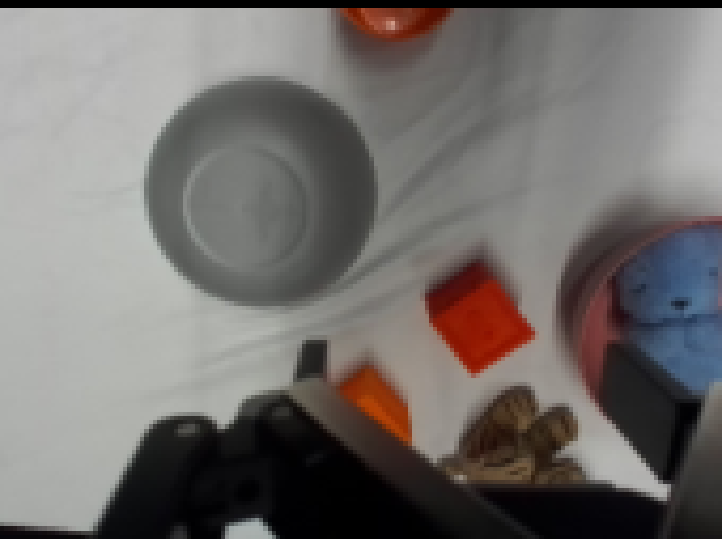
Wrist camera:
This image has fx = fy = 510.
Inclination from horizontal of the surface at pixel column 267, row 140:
31°
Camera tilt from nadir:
14°
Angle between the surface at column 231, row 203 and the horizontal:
4°
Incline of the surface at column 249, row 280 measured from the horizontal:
36°
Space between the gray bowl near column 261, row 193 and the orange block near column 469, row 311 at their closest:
67 mm
